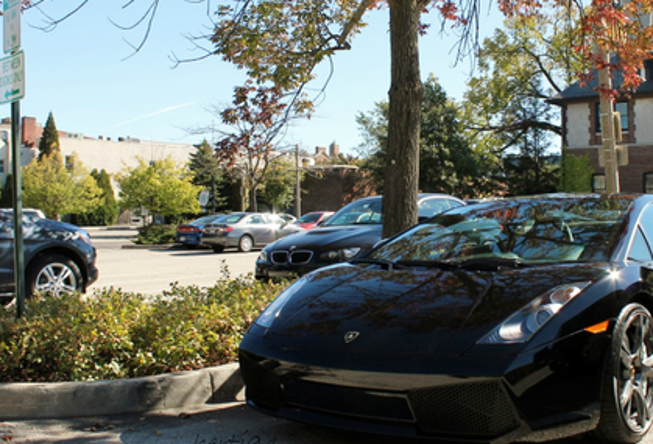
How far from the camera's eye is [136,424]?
4.69 m

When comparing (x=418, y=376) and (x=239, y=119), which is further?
(x=239, y=119)

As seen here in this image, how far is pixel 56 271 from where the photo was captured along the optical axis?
31.5 ft

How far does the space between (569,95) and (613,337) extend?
43.2 m

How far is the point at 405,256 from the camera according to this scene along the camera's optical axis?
16.2 feet

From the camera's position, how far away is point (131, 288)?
43.3 feet

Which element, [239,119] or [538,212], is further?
[239,119]

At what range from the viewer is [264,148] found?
867cm

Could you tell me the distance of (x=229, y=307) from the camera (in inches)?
243

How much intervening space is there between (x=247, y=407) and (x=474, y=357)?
5.75 feet

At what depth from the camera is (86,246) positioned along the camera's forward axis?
986 centimetres

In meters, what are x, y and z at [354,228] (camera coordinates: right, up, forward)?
(0.39, -0.08, 10.85)

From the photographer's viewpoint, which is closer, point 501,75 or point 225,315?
point 225,315

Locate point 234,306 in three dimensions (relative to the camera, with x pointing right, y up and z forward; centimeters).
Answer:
(-69, -64, 615)

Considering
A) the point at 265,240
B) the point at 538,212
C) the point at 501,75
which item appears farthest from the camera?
the point at 501,75

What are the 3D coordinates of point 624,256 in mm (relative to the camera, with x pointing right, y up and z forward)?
(1643, -192, 4296)

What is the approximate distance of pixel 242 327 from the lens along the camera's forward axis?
19.3 ft

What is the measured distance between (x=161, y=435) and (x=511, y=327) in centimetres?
201

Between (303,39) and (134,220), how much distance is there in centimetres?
6274

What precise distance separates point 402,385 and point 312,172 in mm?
56477

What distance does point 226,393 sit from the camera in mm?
5214

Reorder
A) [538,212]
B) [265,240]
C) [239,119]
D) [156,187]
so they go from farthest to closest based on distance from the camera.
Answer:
1. [156,187]
2. [265,240]
3. [239,119]
4. [538,212]

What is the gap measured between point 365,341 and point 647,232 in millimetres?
2006
